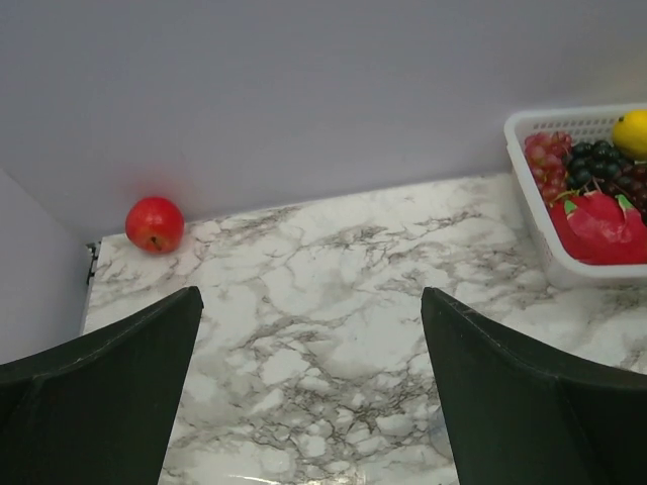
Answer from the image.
**Question:** How far does the camera sit from pixel <170, 236> in millimeters? Roughly is fine. Return JSON.
**Answer:** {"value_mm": 566}

**Question:** How far back from the lens is pixel <262, 371> in millimeters? Roughly is fine. Return JSON.
**Answer:** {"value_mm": 484}

**Question:** Which is at a greater distance from the camera, pixel <386, 355> or pixel <169, 312>? Return JSON.
**Answer:** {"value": "pixel <386, 355>"}

**Question:** Give an estimate of the distance between pixel <169, 312> and pixel <32, 266>. (in millimeters) Roughly is fine. Return JSON.
**Answer:** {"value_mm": 511}

**Question:** Camera-to-pixel <32, 266> range in millimeters? Roughly is fine. Return JSON.
**Answer:** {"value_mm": 509}

**Question:** Pixel <262, 371> from pixel <386, 355>, distance in millimeters? Roughly is fine. Return JSON.
**Answer:** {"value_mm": 153}

**Question:** What's the straight distance from pixel <213, 158> over to pixel <225, 300> in millimeters? Roughly is fine. Return JSON.
**Answer:** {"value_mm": 193}

